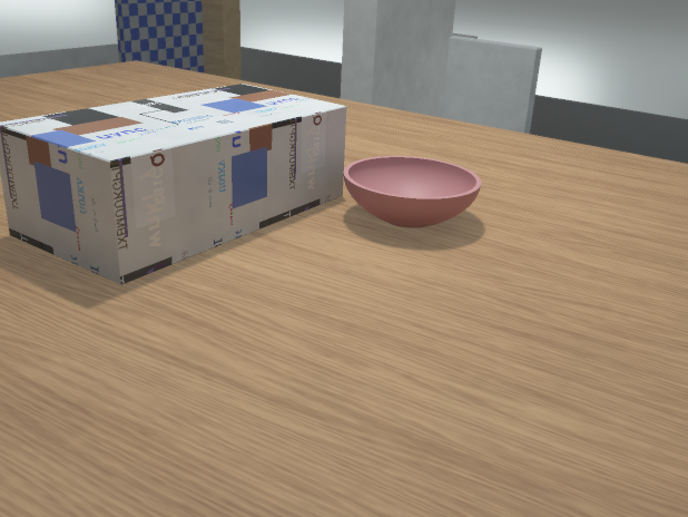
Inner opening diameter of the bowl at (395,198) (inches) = 4.0
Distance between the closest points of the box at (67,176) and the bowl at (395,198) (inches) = 0.6
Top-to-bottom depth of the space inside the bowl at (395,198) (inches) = 1.3
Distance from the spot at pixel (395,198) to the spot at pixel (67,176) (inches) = 8.4
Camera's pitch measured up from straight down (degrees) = 66
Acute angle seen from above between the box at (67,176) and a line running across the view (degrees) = 54
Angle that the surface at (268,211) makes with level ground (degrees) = 90
